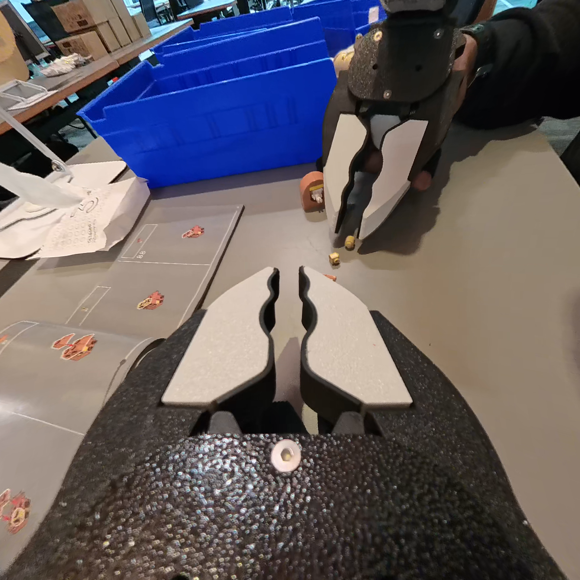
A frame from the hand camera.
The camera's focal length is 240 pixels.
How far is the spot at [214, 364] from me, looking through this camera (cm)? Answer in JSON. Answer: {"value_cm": 7.3}
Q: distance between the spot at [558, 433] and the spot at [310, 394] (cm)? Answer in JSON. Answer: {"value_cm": 15.3}
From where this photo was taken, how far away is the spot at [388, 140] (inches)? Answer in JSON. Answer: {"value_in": 7.3}
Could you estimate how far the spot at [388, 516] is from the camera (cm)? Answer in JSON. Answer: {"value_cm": 4.1}
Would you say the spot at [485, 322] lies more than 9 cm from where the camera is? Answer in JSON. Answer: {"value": true}
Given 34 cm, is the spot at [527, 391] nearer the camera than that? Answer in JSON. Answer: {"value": true}
